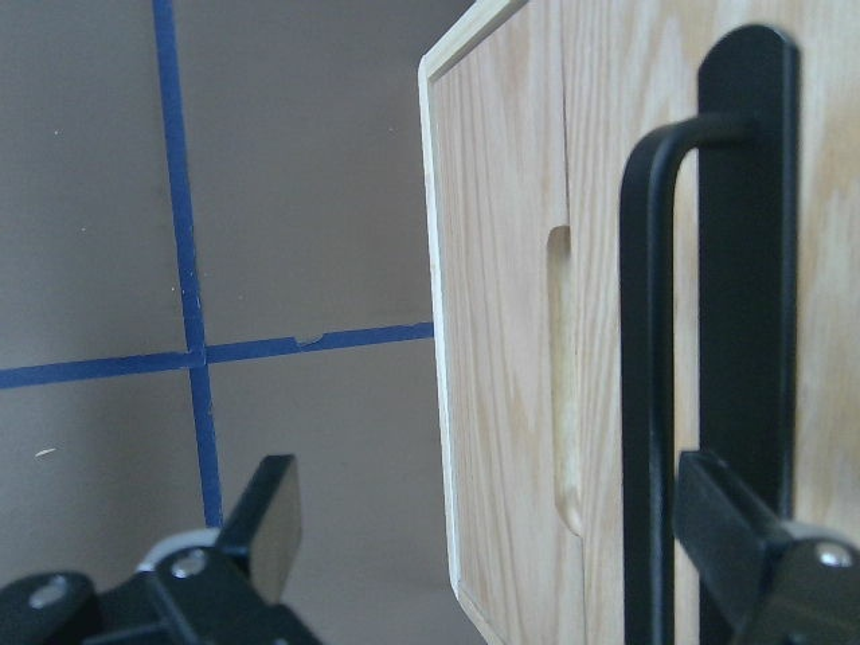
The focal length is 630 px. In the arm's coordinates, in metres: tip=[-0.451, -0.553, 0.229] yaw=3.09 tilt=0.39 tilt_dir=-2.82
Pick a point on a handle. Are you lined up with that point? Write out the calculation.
Handle: at (745, 126)
Spot straight below the gripper: (334, 365)
Gap right in the image ~ 0.058 m
Gap up in the image ~ 0.084 m
Image right, in the arm's axes = (cos(yaw), sin(yaw)) = (cos(3.09), sin(3.09)) = (-0.999, 0.052)
Image up, in the arm's axes = (-sin(yaw), cos(yaw)) = (-0.052, -0.999)
Move = gap right * image right + gap up * image up = 0.058 * (-0.999, 0.052) + 0.084 * (-0.052, -0.999) = (-0.062, -0.081) m
New position = tip + move = (-0.451, -0.553) + (-0.062, -0.081) = (-0.513, -0.634) m
Distance to move = sqrt((-0.062)**2 + (-0.081)**2) = 0.102 m
Lined up (within 0.02 m)? 0.102 >= 0.02, so no
